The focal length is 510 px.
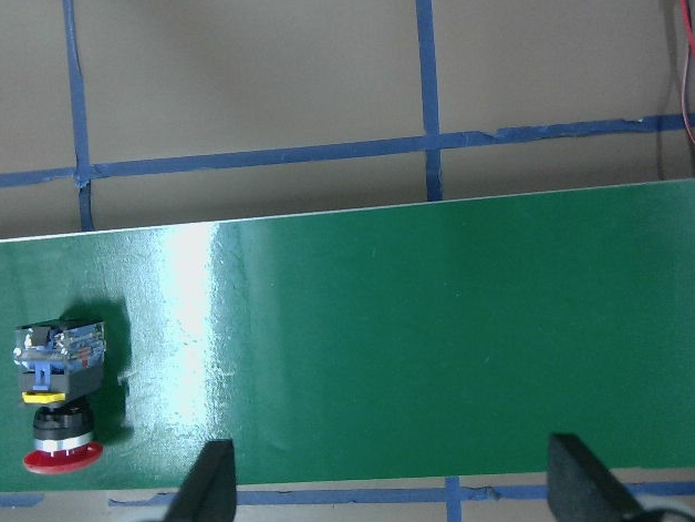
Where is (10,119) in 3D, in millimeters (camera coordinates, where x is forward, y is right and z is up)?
(366, -240, 101)

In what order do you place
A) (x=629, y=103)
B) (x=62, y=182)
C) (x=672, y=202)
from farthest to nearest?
(x=62, y=182), (x=629, y=103), (x=672, y=202)

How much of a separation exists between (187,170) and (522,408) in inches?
10.27

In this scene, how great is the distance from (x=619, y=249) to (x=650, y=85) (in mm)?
129

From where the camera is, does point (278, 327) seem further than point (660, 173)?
No

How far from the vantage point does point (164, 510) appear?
0.376 metres

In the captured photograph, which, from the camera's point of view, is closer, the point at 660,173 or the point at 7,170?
the point at 660,173

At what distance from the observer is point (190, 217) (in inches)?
14.07

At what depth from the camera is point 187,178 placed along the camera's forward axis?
356mm

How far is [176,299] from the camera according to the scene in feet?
0.955

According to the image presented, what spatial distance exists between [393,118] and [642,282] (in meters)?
0.177

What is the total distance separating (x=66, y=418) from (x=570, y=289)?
28.1 centimetres

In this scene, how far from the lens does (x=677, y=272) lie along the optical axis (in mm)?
264

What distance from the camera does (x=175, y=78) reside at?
35.2 centimetres

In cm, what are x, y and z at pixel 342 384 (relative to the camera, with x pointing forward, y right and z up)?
(28.4, -0.3, -6.8)

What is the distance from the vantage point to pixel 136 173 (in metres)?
0.359

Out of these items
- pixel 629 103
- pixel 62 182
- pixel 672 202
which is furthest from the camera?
pixel 62 182

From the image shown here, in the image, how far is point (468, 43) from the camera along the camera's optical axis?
0.331 metres

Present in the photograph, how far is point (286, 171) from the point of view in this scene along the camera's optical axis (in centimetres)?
34.8

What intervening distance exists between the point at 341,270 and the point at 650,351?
6.59 inches

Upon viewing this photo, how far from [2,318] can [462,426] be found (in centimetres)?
27.1

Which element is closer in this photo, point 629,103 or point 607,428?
point 607,428

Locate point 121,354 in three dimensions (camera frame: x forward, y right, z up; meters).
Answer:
(0.296, -0.130, -0.053)
